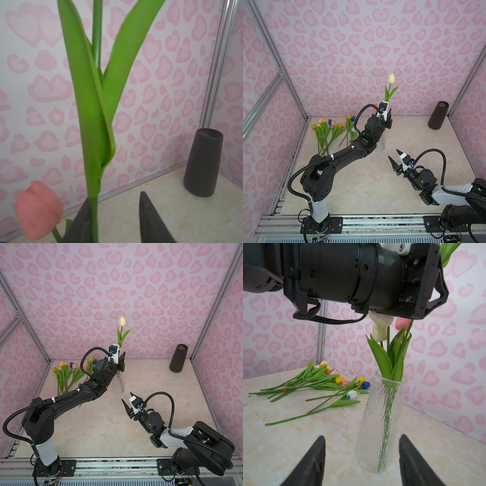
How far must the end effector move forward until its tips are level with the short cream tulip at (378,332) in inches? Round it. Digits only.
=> 8
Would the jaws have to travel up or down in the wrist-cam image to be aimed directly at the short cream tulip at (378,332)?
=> up
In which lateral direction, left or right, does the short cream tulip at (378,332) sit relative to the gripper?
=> right
